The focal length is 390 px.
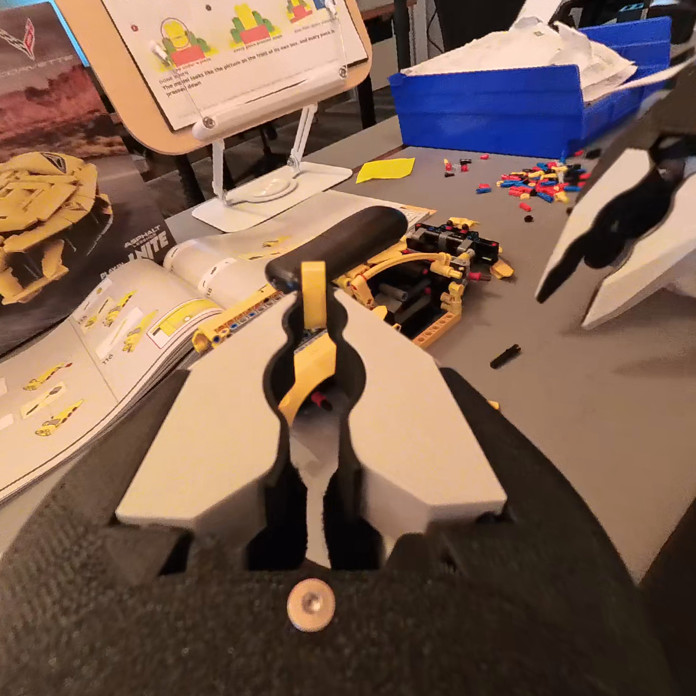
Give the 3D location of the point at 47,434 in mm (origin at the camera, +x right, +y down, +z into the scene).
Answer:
(-230, 64, 288)

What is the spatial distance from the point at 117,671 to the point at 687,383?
28.6cm

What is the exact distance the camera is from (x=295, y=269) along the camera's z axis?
0.793 ft

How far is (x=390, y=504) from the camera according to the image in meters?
0.070

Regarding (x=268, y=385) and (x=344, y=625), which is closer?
(x=344, y=625)

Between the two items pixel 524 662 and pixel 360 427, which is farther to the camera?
pixel 360 427

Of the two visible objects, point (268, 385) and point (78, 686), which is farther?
point (268, 385)

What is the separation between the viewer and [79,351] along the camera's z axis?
352 mm

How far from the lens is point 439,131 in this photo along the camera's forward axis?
0.582 m

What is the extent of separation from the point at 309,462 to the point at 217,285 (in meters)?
0.207

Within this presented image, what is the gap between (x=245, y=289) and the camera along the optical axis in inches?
13.70

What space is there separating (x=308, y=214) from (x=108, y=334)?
0.283 m

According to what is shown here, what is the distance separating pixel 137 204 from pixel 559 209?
1.507 feet

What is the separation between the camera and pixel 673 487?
0.196m

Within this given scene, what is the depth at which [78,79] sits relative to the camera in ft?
1.192

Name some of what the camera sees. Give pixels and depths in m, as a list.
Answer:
- bench (564, 420): 0.230 m

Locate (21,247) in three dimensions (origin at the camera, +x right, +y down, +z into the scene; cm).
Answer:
(-32.9, -10.2, 36.8)

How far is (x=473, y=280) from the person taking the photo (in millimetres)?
340
